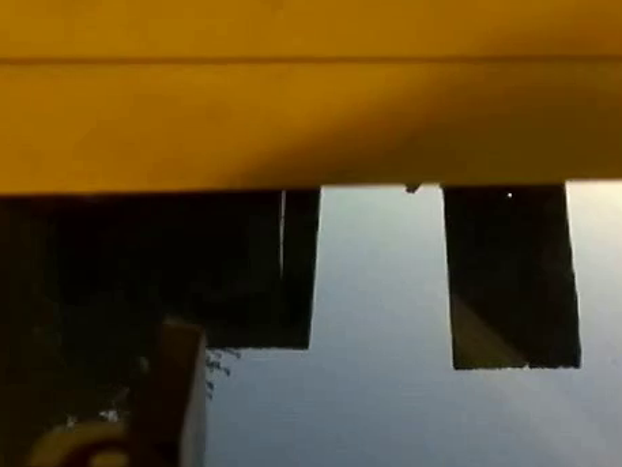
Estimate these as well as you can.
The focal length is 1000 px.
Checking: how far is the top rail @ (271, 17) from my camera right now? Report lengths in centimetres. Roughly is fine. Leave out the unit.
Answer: 15
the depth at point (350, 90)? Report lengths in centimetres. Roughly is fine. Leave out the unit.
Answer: 16
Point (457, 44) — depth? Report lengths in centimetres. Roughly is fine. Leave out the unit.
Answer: 16
